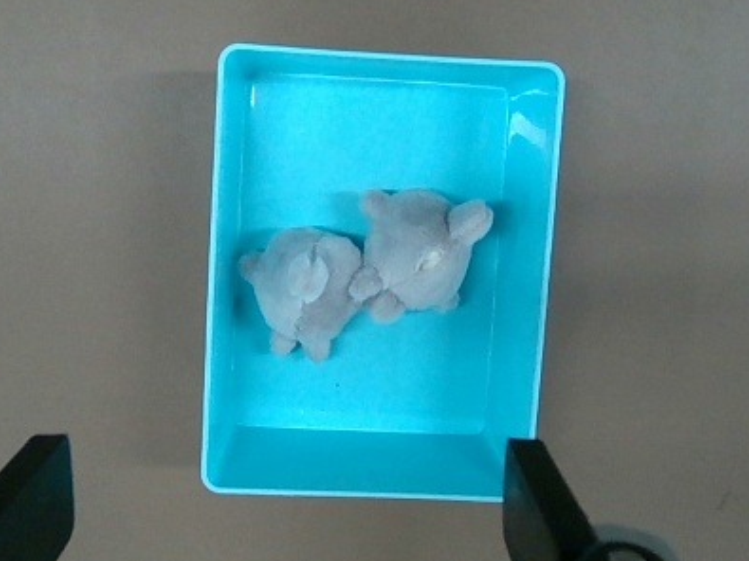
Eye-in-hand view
Operator: In this image, how far are the gripper's fingertips from the plush toy at (x=423, y=237)?
Options: 149.4cm | 20.3cm | 39.4cm | 76.8cm
Robot: 39.4cm
